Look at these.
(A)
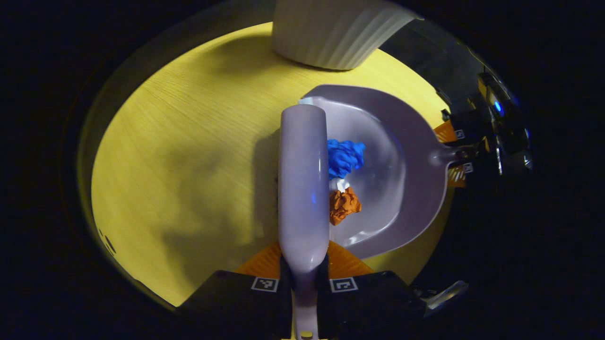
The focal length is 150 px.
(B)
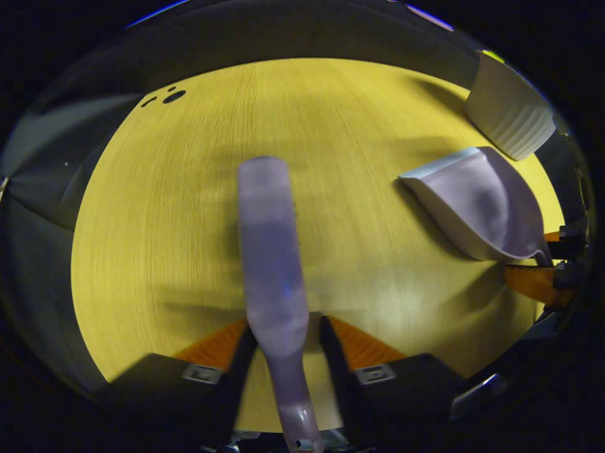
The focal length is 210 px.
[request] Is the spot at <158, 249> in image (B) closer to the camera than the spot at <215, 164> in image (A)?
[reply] no
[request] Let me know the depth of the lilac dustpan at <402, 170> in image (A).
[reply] roughly 17.9 centimeters
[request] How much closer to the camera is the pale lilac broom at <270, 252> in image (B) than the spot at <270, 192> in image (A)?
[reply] 4.3 centimeters
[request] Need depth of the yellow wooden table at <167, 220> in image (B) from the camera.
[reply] roughly 18.6 centimeters
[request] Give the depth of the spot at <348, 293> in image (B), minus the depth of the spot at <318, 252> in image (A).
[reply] 6.8 centimeters
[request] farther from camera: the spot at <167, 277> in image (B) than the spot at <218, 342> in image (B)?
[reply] yes
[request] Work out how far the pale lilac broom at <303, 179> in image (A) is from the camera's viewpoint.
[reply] roughly 10.9 centimeters
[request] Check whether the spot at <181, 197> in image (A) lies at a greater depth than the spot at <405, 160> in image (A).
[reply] no
